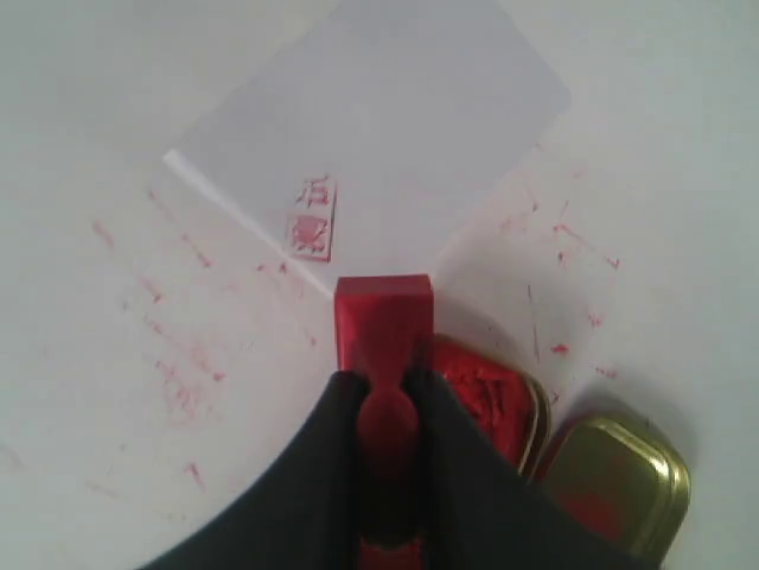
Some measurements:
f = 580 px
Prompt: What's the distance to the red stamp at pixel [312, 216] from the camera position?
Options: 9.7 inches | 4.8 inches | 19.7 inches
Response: 9.7 inches

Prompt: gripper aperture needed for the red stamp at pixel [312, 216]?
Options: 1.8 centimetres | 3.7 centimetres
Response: 1.8 centimetres

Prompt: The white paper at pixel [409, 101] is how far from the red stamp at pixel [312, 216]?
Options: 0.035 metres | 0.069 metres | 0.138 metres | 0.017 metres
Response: 0.069 metres

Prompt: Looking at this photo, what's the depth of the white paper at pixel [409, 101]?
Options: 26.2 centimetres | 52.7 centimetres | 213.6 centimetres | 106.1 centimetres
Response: 26.2 centimetres

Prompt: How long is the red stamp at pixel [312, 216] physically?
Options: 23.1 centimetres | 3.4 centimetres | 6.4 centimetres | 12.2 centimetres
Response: 3.4 centimetres

